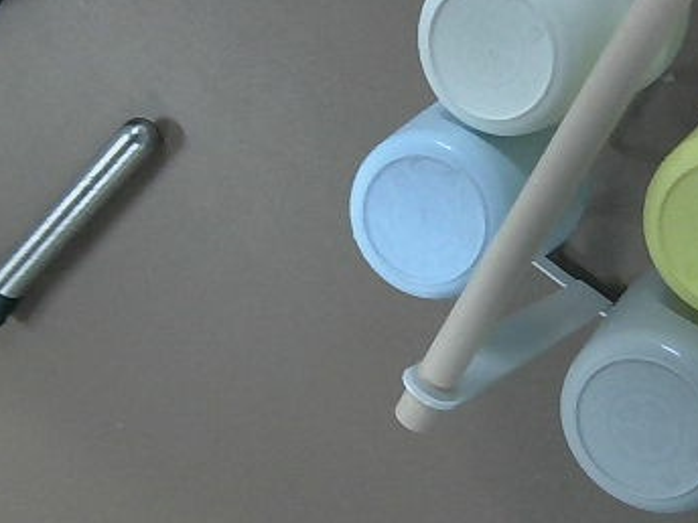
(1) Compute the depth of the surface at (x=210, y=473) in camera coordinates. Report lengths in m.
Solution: 0.605
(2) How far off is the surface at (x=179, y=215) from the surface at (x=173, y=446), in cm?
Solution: 15.0
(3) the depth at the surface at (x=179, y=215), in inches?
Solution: 23.1
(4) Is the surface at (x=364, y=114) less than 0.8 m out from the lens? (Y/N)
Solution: Y
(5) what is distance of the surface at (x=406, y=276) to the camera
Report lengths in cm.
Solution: 31.9
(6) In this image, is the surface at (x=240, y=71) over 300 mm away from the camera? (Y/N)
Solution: Y
